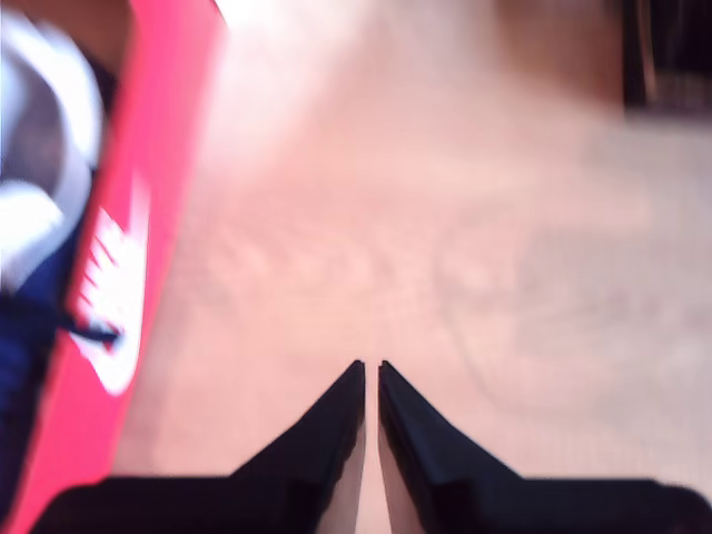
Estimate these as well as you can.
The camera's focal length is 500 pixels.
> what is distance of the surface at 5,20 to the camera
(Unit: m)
0.22 metres
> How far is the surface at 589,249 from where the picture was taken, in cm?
29 centimetres
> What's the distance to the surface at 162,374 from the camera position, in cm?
31 centimetres
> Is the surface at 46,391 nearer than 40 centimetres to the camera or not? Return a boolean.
True
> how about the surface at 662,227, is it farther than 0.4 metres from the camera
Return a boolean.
False
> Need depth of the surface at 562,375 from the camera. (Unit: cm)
28 centimetres
